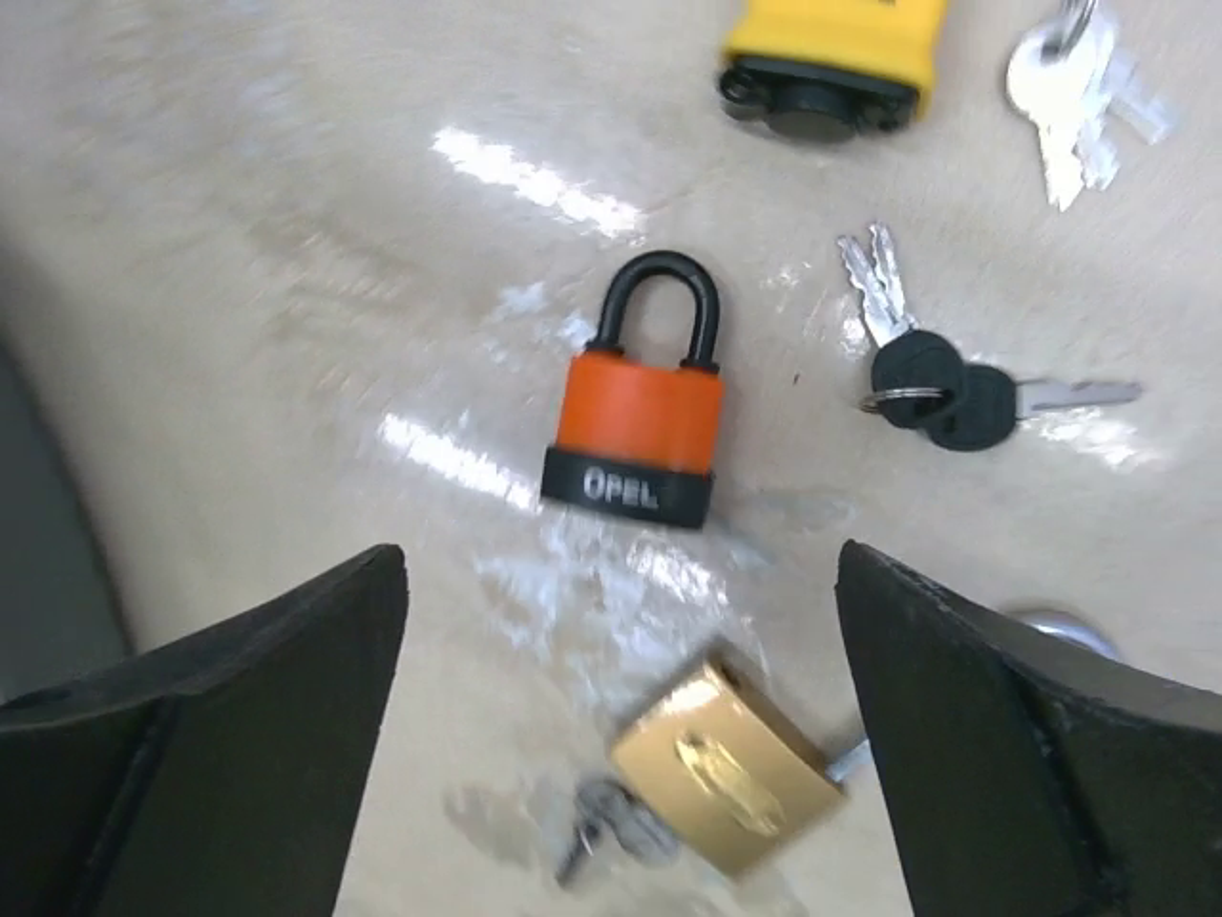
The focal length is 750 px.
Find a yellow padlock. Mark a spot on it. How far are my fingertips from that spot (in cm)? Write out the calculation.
Where the fingertips would meet: at (619, 560), depth ≈ 14.9 cm
Yellow padlock: at (833, 44), depth ≈ 16.3 cm
Ahead = object depth - fingertip depth = 16.3 - 14.9 = 1.4 cm
Right of the fingertips ≈ 4.7 cm
Down from the fingertips ≈ -11.1 cm
Straight-line distance = √(ahead² + right² + down²) = √(1.4² + 4.7² + (-11.1)²) = 12.1 cm
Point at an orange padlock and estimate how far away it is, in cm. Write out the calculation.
Pixel: (638, 425)
Edge pixels: (620, 514), (675, 253)
Size in pixels = √((675 - 620)² + (514 - 253)²) = 267 px
Real size ≈ 7.1 cm
Distance from the camera = focal length · real size / size in pixels = 750 · 7.1 / 267 = 19.9 cm
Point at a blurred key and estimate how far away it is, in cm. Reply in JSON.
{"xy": [646, 833], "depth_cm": 24.2}
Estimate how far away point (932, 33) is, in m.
0.162
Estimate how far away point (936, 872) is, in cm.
10.3
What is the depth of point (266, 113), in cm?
22.2
